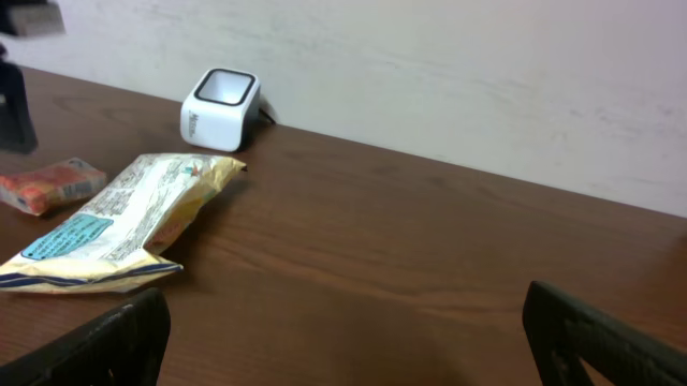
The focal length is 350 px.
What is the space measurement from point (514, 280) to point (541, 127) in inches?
12.11

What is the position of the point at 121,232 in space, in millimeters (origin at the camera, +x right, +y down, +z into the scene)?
(-175, 33, 277)

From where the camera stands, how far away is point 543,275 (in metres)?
0.396

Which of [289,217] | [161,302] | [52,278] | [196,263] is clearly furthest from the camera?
[289,217]

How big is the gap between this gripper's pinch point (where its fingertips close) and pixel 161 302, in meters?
0.047

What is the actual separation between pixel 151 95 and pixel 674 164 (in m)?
0.906

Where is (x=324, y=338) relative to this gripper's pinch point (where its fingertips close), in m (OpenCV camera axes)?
(-0.012, 0.082, 0.181)

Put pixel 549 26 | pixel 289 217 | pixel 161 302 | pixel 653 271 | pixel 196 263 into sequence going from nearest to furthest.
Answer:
pixel 161 302 → pixel 196 263 → pixel 289 217 → pixel 653 271 → pixel 549 26

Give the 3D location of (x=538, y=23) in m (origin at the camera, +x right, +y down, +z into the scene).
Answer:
(0.286, -0.243, 0.498)

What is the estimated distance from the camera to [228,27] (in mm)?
563

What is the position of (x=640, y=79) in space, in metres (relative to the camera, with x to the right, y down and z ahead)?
(0.446, -0.166, 0.513)

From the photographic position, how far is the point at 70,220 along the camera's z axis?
0.284 meters

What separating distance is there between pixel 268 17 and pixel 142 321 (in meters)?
0.561

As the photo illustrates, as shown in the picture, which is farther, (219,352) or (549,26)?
(549,26)

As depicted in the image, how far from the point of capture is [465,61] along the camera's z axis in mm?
536

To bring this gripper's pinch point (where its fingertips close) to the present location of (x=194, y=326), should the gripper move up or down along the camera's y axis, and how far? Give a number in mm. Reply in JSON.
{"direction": "down", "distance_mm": 68}

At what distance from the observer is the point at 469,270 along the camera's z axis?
38.0cm

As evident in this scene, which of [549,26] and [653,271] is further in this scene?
[549,26]

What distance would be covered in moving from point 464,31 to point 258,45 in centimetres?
32.4

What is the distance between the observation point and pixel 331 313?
0.297 m

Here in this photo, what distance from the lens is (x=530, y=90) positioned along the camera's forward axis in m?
0.542

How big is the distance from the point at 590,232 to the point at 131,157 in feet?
2.118

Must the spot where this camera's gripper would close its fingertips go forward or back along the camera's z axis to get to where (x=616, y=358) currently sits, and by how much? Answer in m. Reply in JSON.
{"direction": "back", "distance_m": 0.030}

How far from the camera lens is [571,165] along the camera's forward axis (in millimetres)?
588

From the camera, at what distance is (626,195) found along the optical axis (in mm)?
600

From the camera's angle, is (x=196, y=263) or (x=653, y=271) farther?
(x=653, y=271)

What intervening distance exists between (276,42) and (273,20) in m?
0.032
